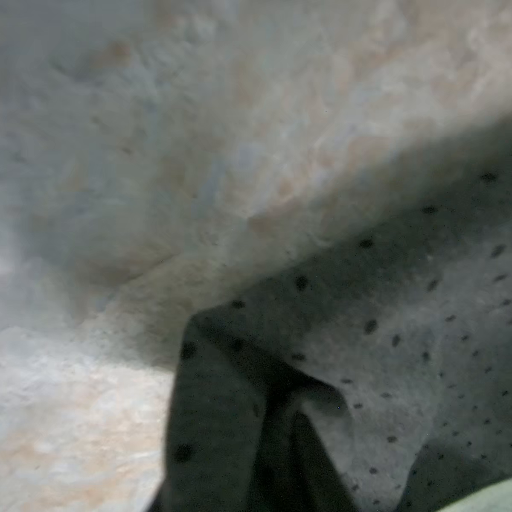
the dotted cloth at pixel column 455, row 327 lateral side relative to the gripper - Right.
TCP approach distance the dotted cloth at pixel column 455, row 327 - 1.0 inches.
